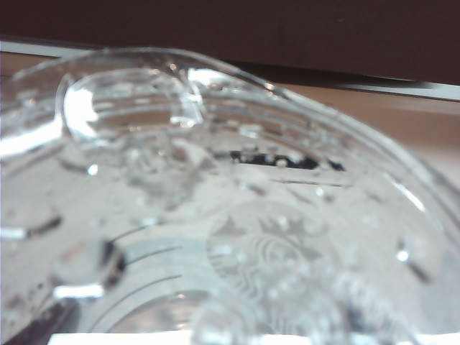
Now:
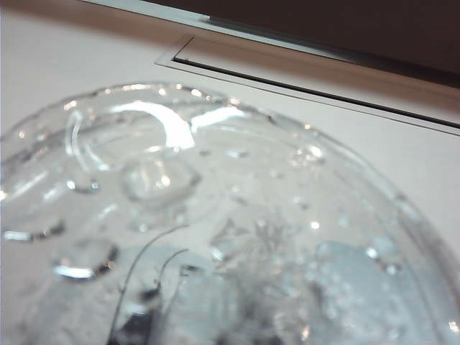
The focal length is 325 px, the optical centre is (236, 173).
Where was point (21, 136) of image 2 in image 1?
out of view
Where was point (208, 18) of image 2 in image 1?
out of view
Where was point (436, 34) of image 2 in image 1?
[261, 20]
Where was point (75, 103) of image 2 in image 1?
out of view
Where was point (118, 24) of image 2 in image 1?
out of view
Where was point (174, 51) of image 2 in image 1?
out of view
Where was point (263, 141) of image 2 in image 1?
out of view
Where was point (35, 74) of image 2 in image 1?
out of view
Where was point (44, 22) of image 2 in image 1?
out of view
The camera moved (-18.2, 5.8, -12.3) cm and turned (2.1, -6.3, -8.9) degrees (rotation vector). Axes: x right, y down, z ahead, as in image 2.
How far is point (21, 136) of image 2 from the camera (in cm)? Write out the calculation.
In image 1: out of view, so can't triangulate
Estimated depth ≈ 25.7 cm
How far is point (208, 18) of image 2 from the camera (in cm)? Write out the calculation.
In image 1: out of view, so can't triangulate
Estimated depth ≈ 46.2 cm
